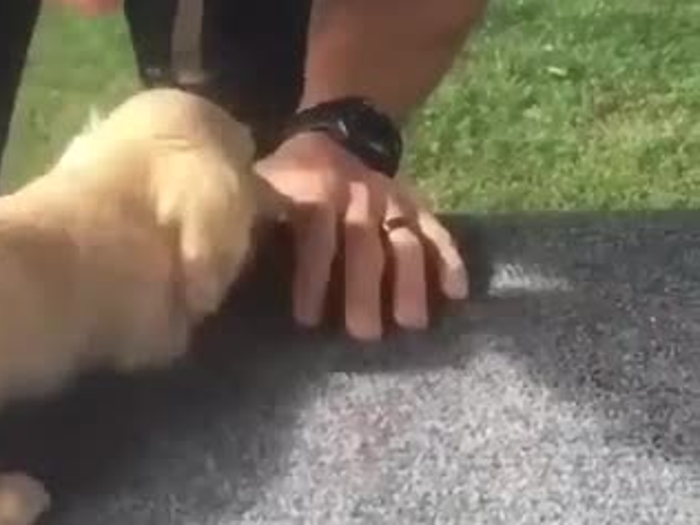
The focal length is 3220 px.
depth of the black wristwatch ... 2.00 m
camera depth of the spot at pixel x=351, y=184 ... 1.93 m
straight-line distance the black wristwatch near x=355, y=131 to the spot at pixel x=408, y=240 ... 0.14 m
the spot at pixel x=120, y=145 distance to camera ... 1.78 m
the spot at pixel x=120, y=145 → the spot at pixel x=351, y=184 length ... 0.21 m
